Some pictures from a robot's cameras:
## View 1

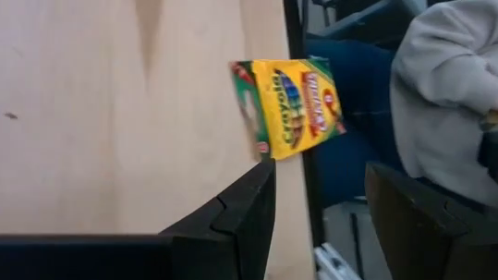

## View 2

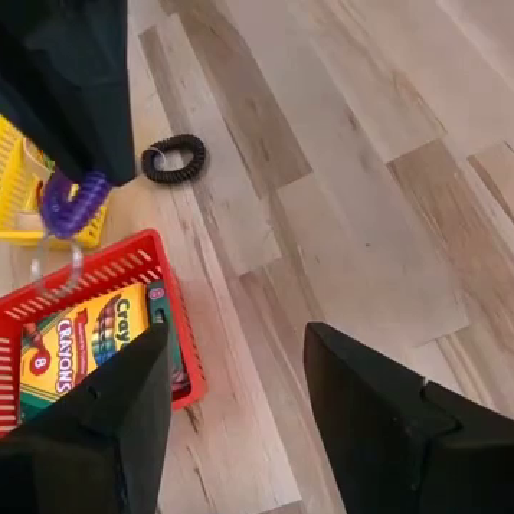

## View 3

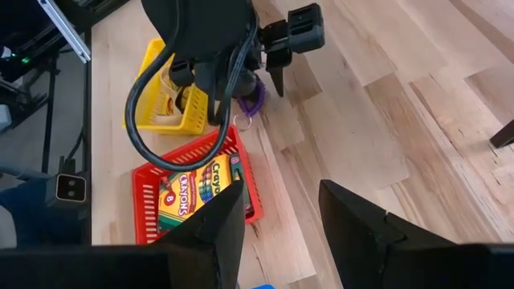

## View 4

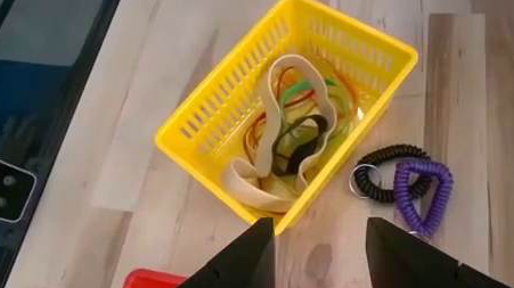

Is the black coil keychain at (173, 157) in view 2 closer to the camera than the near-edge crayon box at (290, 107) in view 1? no
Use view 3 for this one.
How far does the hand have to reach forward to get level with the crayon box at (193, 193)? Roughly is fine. 7 in
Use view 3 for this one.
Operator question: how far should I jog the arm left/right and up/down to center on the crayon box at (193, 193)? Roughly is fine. left 4 in, then down 4 in
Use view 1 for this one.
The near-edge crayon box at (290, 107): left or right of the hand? left
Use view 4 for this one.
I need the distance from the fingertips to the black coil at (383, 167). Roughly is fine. 7 in
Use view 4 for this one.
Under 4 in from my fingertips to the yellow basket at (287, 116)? no
